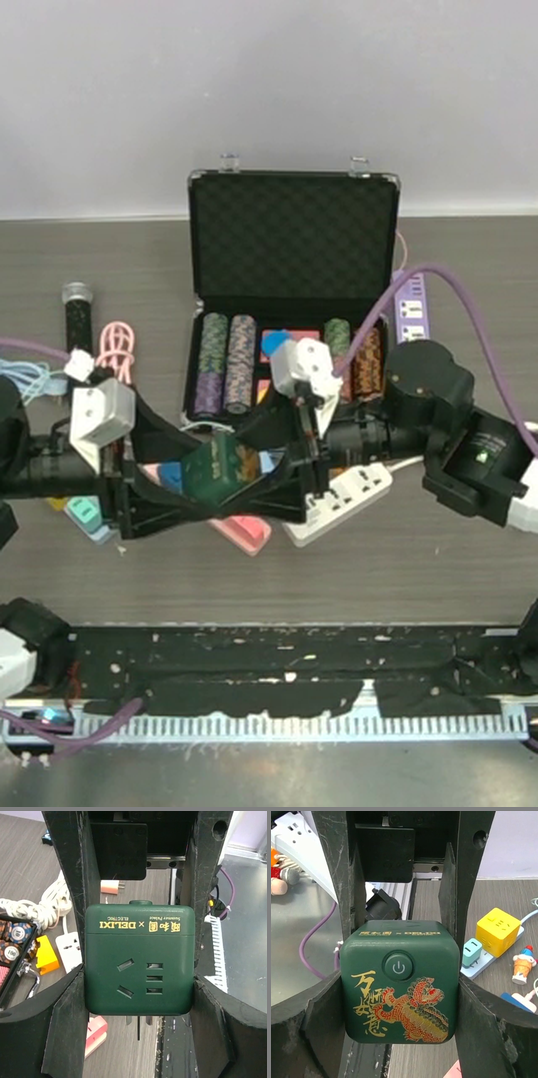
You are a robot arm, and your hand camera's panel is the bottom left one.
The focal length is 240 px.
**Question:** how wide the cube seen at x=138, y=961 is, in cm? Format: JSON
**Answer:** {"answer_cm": 5.3}

